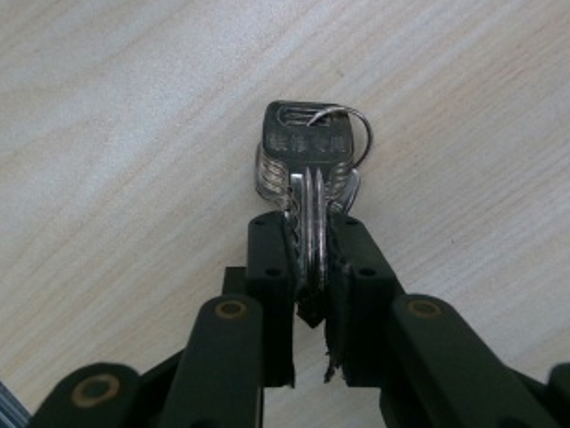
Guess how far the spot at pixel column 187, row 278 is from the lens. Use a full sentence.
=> As far as I can tell, the spot at pixel column 187, row 278 is 0.122 m from the camera.
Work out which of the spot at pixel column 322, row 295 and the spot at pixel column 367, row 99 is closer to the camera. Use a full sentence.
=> From the camera's viewpoint, the closer of the spot at pixel column 322, row 295 and the spot at pixel column 367, row 99 is the spot at pixel column 322, row 295.
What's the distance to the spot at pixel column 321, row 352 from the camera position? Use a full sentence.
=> The spot at pixel column 321, row 352 appears at a camera distance of 0.121 m.
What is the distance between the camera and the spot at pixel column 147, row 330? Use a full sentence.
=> The spot at pixel column 147, row 330 appears at a camera distance of 0.125 m.
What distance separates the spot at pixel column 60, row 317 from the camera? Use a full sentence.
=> The distance between the camera and the spot at pixel column 60, row 317 comes out to 0.124 m.
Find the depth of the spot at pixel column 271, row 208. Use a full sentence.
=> Along the camera's viewing axis, the spot at pixel column 271, row 208 is 0.115 m out.
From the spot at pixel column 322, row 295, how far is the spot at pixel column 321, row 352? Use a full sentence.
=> The 3D distance between the spot at pixel column 322, row 295 and the spot at pixel column 321, row 352 comes to 0.037 m.
